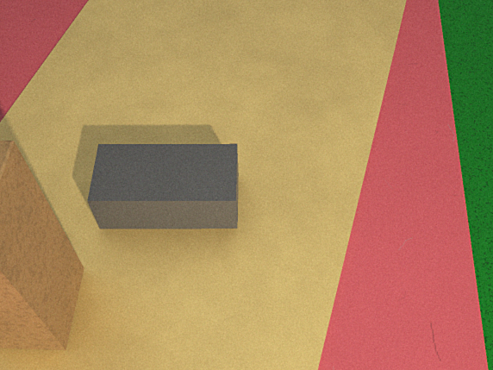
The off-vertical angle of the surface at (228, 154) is 90°.
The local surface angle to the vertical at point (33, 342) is 0°.
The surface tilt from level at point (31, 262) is 90°.
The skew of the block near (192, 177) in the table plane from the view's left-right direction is 0°.
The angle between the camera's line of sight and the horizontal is 54°.
